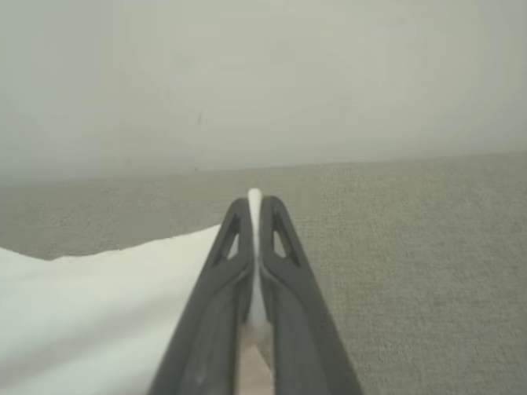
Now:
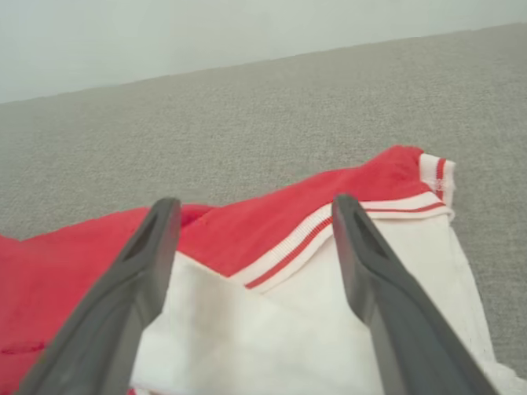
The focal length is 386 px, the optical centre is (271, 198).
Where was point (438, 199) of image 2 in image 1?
out of view
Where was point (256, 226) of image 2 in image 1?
out of view
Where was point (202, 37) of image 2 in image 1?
[131, 130]
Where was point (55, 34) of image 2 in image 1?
out of view
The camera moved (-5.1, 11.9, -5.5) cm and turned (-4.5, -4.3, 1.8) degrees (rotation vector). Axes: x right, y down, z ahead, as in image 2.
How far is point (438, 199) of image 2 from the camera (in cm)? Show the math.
Same point in image 1: out of view, so can't triangulate
Estimated depth ≈ 18.5 cm
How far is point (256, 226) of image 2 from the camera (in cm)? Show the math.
Same point in image 1: out of view, so can't triangulate
Estimated depth ≈ 19.3 cm
